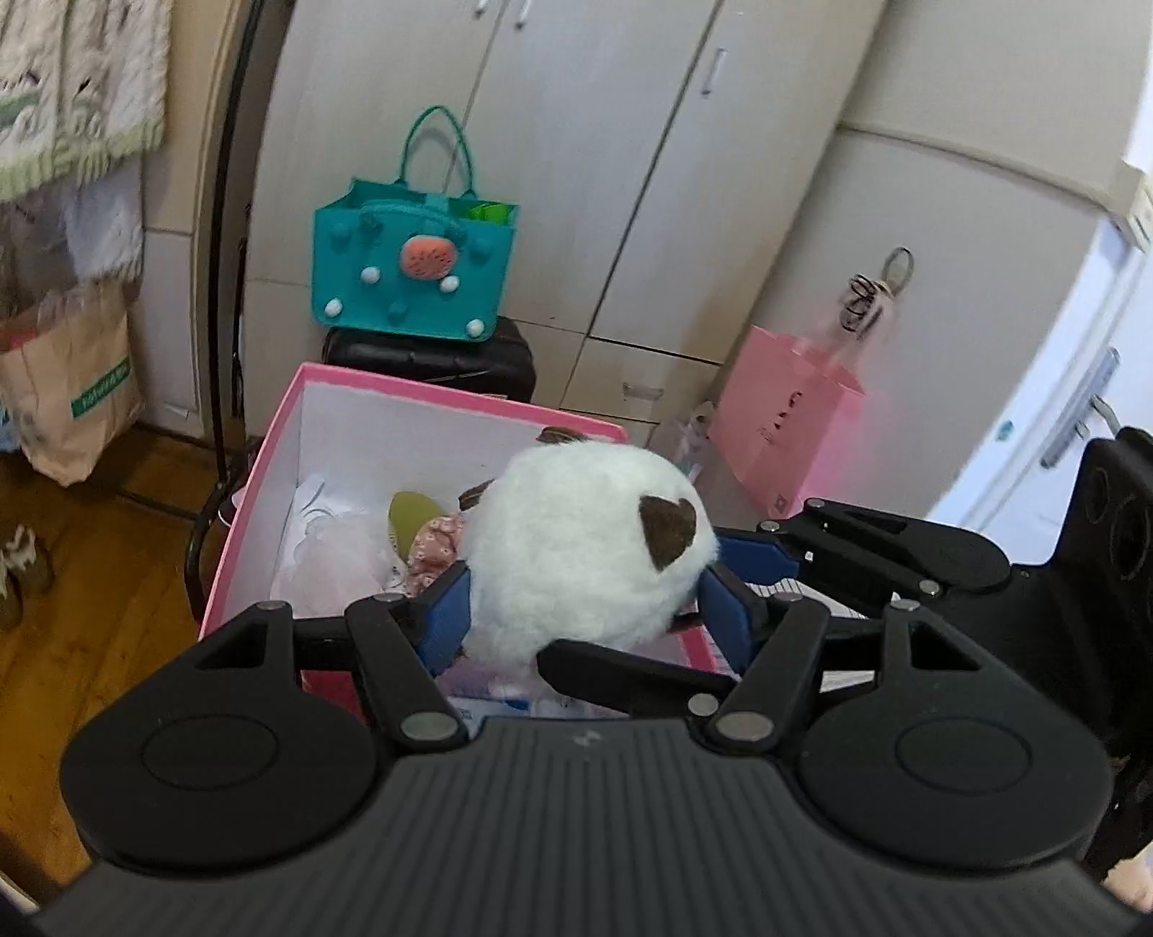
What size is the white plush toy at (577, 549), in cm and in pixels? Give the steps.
True span ≈ 7.4 cm
Edge pixels: (462, 550), (717, 548)
Apparent span = √((717 - 462)² + (550 - 548)²) = 255 px
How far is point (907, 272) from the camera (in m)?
0.75
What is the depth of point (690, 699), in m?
0.11
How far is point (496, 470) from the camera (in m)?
0.35
